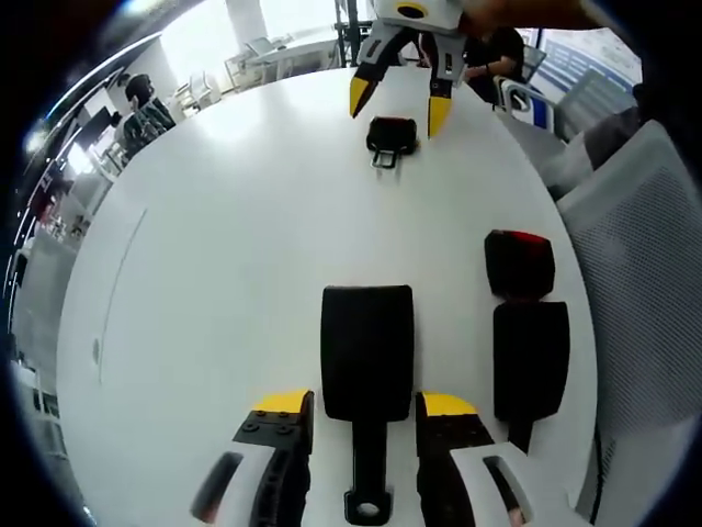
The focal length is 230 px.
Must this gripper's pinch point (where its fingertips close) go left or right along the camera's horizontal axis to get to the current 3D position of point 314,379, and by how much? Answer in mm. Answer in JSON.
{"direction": "left", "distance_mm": 34}

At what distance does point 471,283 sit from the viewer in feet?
0.51

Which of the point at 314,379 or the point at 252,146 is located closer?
the point at 314,379

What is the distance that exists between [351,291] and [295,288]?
5.6cm

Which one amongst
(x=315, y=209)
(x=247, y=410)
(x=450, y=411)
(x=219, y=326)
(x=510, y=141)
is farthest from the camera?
(x=510, y=141)

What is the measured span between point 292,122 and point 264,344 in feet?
0.97

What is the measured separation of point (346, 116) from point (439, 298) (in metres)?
0.26

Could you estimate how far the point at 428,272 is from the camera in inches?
6.34

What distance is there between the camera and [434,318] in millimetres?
148

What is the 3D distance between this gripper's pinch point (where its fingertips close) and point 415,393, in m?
0.04

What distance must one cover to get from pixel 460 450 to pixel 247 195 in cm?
25.7

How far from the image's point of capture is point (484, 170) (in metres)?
0.20

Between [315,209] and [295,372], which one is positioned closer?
[295,372]

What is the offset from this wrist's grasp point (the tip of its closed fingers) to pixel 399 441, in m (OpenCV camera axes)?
(0.021, 0.044, 0.003)

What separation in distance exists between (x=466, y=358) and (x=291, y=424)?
11.5 centimetres

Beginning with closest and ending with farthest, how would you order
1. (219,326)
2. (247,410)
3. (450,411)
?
(450,411)
(247,410)
(219,326)

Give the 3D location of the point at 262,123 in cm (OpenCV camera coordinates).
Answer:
(-15.3, -24.2, 28.1)

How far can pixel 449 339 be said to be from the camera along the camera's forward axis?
0.14m

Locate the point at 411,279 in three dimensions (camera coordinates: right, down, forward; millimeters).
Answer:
(36, 1, 160)

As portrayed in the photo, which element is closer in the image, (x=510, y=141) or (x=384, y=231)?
(x=384, y=231)

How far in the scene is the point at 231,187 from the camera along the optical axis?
0.22 metres

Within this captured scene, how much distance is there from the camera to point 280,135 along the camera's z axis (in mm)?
254

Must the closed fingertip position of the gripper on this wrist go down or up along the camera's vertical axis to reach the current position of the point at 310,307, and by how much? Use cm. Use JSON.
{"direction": "up", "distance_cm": 3.8}

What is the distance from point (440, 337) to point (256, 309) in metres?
0.13

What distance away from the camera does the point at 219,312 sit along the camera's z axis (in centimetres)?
16.3

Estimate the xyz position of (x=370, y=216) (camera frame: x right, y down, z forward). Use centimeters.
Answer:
(0.8, -5.0, 18.4)

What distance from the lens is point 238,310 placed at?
0.16 metres
